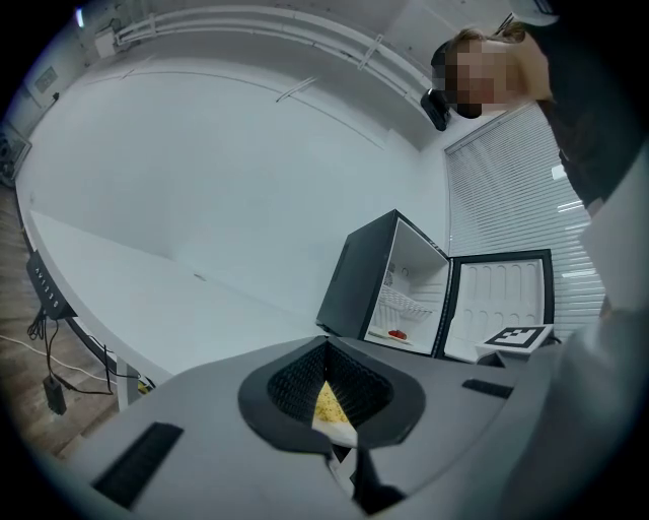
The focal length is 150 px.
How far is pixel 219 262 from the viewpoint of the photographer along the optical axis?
593mm

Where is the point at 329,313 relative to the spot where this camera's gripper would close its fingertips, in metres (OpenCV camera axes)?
(0.011, 0.162, 0.495)

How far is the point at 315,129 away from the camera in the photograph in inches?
34.65

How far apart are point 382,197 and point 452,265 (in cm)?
62.2

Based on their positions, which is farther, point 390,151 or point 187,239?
point 390,151

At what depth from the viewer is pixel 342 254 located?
30.17 inches

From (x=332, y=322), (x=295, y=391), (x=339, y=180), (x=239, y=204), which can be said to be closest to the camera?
(x=295, y=391)

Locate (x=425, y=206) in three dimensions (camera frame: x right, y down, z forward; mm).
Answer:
(762, -408, 1001)

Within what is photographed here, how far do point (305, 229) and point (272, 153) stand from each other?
0.496 m

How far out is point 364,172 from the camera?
949 mm

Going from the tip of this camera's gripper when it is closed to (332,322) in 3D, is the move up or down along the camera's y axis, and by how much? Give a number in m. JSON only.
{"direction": "down", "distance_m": 0.178}

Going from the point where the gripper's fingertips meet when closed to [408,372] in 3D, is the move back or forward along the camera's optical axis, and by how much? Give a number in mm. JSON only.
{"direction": "back", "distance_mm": 54}

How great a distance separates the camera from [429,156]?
115.2 centimetres

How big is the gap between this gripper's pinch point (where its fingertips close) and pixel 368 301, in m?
0.339

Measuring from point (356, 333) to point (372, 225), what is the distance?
1.367ft

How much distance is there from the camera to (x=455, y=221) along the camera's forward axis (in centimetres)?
73.6

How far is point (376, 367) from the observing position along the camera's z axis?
0.065 meters

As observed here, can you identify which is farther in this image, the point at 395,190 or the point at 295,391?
the point at 395,190

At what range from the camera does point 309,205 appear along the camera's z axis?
0.774 meters

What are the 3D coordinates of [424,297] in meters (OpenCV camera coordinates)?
(0.476, 0.174, 0.645)

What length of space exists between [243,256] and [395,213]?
2.103 feet

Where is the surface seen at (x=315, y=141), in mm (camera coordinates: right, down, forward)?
(-57, -784, 860)

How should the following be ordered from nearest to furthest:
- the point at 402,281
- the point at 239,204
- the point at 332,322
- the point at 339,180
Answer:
the point at 332,322 < the point at 239,204 < the point at 402,281 < the point at 339,180

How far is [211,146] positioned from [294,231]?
714 millimetres

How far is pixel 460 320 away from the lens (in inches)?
17.90

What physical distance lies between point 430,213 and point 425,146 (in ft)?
3.302

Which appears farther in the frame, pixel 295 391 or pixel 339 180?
pixel 339 180
